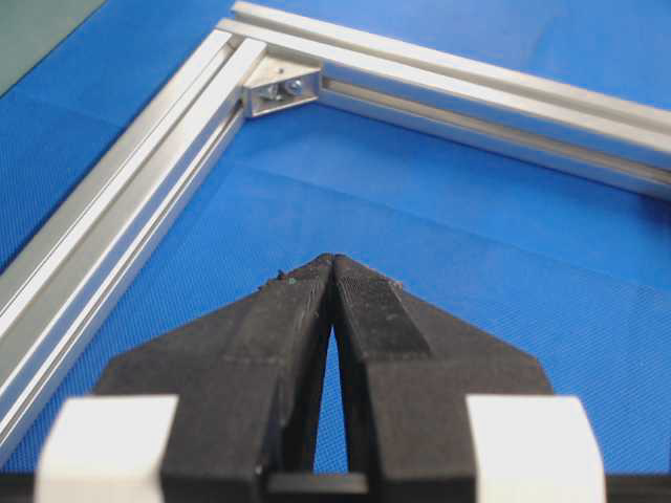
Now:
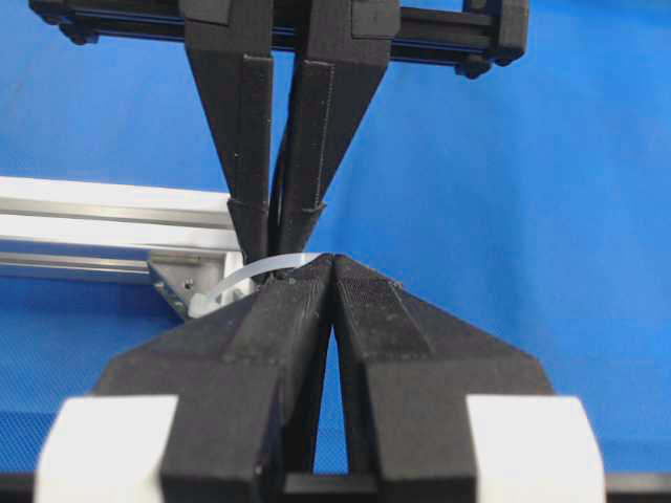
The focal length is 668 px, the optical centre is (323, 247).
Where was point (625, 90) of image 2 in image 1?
out of view
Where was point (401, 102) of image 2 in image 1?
out of view
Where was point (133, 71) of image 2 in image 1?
[621, 44]
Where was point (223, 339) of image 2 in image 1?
on the gripper
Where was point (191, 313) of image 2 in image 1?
out of view
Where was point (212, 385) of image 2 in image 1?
on the gripper
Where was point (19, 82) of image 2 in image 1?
[528, 35]
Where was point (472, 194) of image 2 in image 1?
out of view
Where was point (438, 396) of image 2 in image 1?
on the gripper
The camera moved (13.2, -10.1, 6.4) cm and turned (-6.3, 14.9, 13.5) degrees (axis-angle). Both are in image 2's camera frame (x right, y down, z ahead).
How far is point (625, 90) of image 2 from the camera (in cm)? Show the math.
Match in image 1: out of view, so can't triangulate
Depth ≈ 37.8 cm
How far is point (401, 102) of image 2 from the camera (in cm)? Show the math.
Match in image 1: out of view, so can't triangulate
Depth ≈ 35.0 cm
